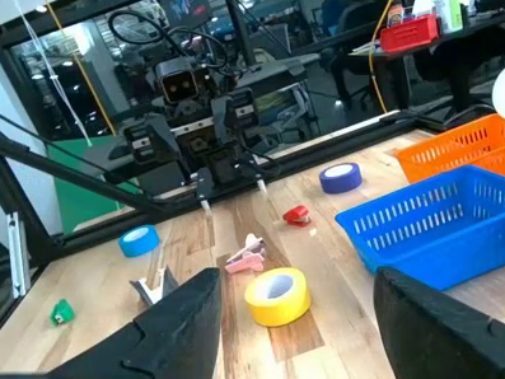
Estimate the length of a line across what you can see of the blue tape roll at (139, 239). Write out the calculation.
True size ≈ 6.0 cm
Edges: (120, 247), (157, 235)
Size in the image = sqrt((157 - 120)^2 + (247 - 235)^2) = 39 px
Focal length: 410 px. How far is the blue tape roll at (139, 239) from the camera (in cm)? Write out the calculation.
Distance = focal length * true size / size in the image = 410 * 6.0 / 39 = 63.1 cm
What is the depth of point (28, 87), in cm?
282.4
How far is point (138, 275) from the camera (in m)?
0.580
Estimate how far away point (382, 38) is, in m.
2.401
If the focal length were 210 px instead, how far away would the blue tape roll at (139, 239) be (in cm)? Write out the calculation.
Distance = focal length * true size / size in the image = 210 * 6.0 / 39 = 32.3 cm
